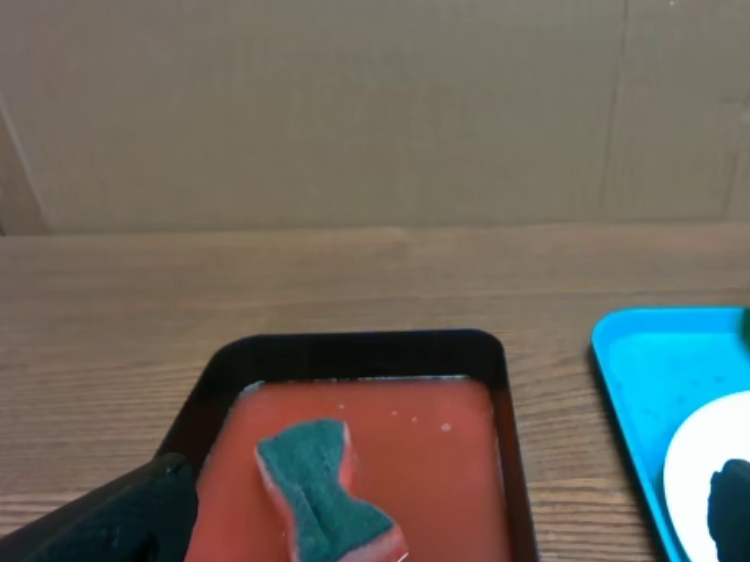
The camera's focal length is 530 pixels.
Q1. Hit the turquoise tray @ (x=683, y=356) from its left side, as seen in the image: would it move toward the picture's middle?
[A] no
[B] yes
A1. [A] no

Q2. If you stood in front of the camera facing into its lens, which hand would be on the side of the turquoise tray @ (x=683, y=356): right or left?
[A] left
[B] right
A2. [A] left

